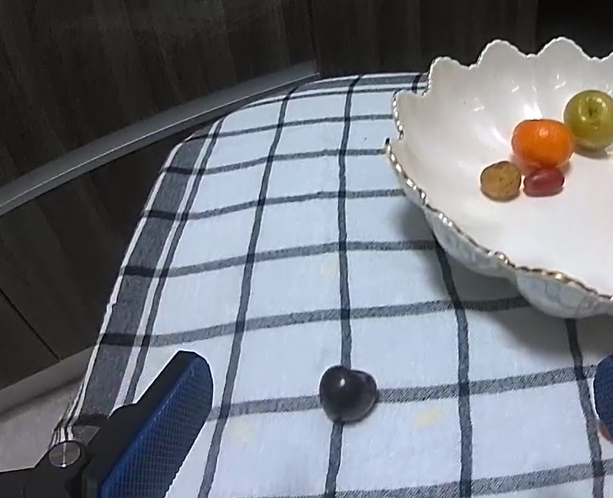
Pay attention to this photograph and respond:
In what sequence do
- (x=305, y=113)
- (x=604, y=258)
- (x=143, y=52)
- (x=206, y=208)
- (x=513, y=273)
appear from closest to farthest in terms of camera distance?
(x=513, y=273)
(x=604, y=258)
(x=206, y=208)
(x=305, y=113)
(x=143, y=52)

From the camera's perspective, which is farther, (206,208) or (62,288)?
(62,288)

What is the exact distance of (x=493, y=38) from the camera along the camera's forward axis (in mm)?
733

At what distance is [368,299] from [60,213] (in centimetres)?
53.3

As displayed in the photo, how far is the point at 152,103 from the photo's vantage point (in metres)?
0.593

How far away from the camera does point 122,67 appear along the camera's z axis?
54.1 centimetres

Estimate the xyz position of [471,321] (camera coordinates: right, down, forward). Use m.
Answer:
(0.090, 0.041, 0.246)

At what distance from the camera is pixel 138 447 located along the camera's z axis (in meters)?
0.080

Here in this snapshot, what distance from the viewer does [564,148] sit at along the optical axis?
287 mm

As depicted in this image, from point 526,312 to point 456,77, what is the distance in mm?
194

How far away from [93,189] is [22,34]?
241 mm

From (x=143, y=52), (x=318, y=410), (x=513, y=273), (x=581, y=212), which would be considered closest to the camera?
(x=513, y=273)

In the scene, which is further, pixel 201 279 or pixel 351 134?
pixel 351 134

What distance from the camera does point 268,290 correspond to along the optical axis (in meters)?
0.288

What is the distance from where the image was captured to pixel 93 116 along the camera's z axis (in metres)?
0.565

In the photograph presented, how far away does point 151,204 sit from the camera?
359 millimetres

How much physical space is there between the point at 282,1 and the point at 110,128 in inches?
11.21

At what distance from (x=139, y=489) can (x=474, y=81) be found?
1.168 feet

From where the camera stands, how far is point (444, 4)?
65.7 centimetres

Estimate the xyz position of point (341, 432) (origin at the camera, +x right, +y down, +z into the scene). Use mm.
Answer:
(14, 89, 216)

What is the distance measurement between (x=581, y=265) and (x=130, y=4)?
551 mm

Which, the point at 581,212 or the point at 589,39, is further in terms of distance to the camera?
the point at 589,39

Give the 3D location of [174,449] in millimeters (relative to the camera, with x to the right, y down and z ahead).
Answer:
(-30, 43, 94)
